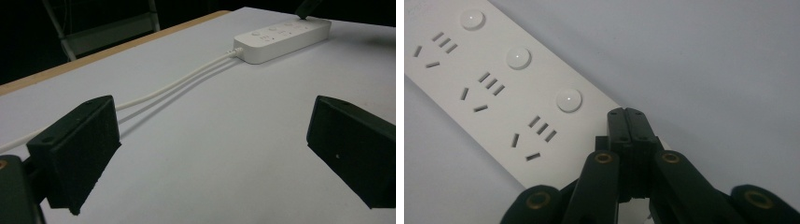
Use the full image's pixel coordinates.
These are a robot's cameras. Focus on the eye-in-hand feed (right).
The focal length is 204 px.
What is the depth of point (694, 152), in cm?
14.4
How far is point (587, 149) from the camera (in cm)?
10.9
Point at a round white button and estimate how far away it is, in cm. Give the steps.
Location: (569, 99)
Opposite edges: (556, 100), (581, 100)
Size in pixels = 581 - 556 = 25 px
True size ≈ 1.4 cm
Distance from the camera = focal length · true size / size in pixels = 204 · 1.4 / 25 = 11.4 cm
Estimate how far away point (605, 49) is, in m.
0.163
